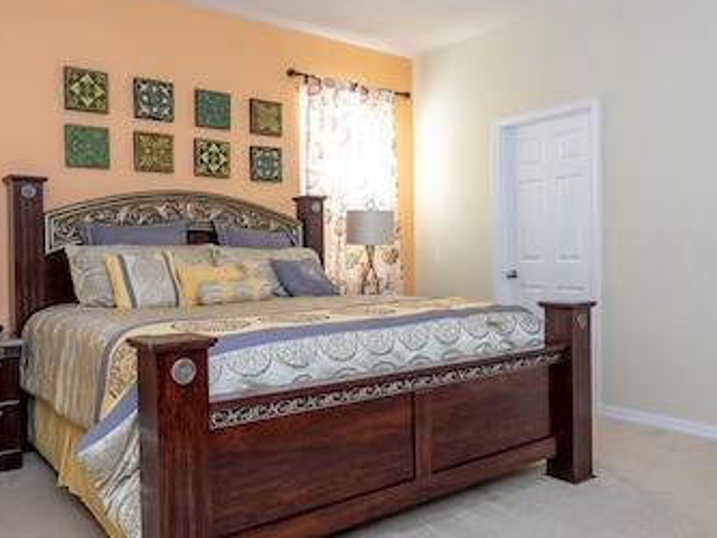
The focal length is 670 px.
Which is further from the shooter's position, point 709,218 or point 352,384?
point 709,218

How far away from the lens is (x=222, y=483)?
6.42 feet

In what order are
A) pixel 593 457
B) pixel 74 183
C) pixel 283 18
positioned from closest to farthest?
pixel 593 457, pixel 74 183, pixel 283 18

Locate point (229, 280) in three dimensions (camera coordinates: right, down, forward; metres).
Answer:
(-0.70, 0.07, 3.58)

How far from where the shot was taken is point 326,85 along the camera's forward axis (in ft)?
16.6

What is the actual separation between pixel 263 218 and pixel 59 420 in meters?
2.04

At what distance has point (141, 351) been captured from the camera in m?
1.79

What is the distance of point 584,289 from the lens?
4.50 m

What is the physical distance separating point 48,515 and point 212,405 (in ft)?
4.14

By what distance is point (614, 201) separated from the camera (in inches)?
167

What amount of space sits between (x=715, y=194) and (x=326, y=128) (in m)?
2.68

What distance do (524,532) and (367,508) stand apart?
0.63 meters

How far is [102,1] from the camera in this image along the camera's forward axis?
13.2 ft

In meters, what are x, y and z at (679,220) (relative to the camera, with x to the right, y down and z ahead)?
(1.87, -0.28, 3.93)

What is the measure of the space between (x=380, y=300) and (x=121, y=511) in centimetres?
169

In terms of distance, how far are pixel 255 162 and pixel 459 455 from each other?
2783 mm

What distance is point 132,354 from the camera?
85.7 inches

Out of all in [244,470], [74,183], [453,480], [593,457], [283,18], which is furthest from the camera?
[283,18]

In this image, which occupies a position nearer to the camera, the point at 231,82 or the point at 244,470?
the point at 244,470

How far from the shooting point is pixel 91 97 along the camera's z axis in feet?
13.0

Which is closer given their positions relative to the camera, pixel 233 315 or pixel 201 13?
pixel 233 315

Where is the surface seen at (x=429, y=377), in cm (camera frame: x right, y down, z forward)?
(26, 41, 250)

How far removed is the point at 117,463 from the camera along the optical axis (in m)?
2.01
